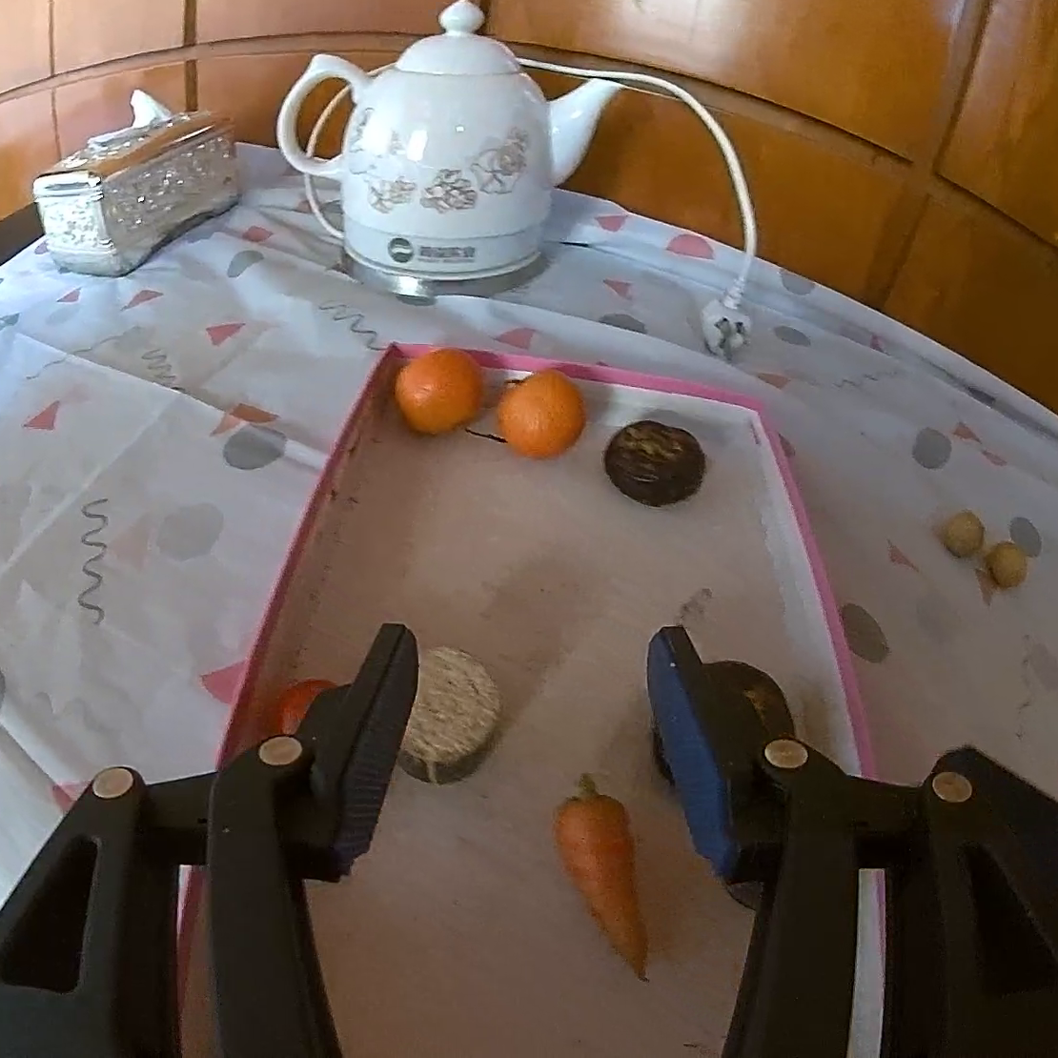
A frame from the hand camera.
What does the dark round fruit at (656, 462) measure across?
My estimate is 4.5 centimetres.
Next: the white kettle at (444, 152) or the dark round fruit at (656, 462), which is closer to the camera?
The dark round fruit is the nearer one.
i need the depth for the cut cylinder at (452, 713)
It's roughly 14.9 centimetres from the lens.
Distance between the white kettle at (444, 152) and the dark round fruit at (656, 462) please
Just about 22.2 centimetres.
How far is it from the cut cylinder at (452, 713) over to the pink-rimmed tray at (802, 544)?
Estimated: 15.2 centimetres.
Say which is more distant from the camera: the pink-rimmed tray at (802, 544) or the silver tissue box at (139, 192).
The silver tissue box, it's more distant.
